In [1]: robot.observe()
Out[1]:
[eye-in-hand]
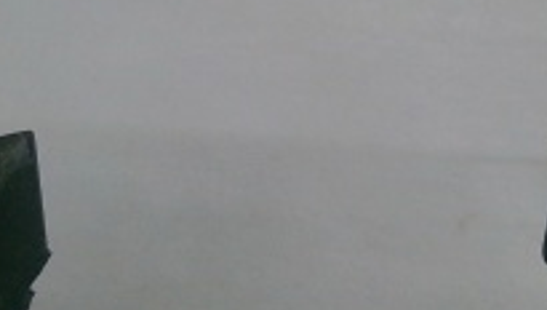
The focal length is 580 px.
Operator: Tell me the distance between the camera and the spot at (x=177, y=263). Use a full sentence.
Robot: The spot at (x=177, y=263) appears at a camera distance of 0.147 m.
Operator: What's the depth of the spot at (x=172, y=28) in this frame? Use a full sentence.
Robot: The distance between the lens and the spot at (x=172, y=28) is 0.203 m.
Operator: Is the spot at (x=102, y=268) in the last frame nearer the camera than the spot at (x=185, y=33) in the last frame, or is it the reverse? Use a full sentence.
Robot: Weighing the spot at (x=102, y=268) in the last frame against the spot at (x=185, y=33) in the last frame for camera distance, the nearer is the spot at (x=102, y=268) in the last frame.
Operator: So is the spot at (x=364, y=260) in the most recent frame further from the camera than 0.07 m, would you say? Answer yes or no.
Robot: yes
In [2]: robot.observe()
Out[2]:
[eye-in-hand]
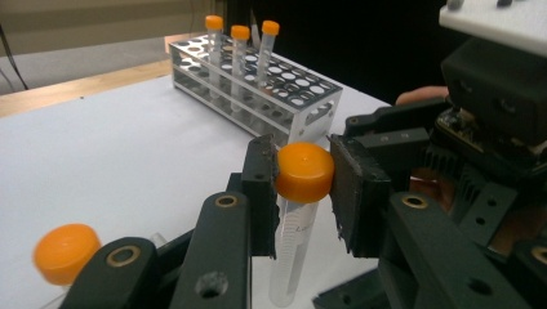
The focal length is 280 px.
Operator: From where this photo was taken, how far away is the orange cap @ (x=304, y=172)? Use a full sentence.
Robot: Relative to the camera, the orange cap @ (x=304, y=172) sits at a depth of 0.088 m.
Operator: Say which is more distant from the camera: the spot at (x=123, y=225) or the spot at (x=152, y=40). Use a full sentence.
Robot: Of the two, the spot at (x=123, y=225) and the spot at (x=152, y=40), the farther is the spot at (x=152, y=40).
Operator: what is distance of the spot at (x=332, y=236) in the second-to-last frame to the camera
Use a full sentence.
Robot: The image puts the spot at (x=332, y=236) in the second-to-last frame at a depth of 0.160 m.
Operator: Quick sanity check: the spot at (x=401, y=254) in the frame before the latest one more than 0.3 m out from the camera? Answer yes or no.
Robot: no
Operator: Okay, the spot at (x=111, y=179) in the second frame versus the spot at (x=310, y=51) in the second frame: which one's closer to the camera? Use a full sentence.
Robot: From the camera's viewpoint, the closer of the spot at (x=111, y=179) in the second frame and the spot at (x=310, y=51) in the second frame is the spot at (x=111, y=179) in the second frame.
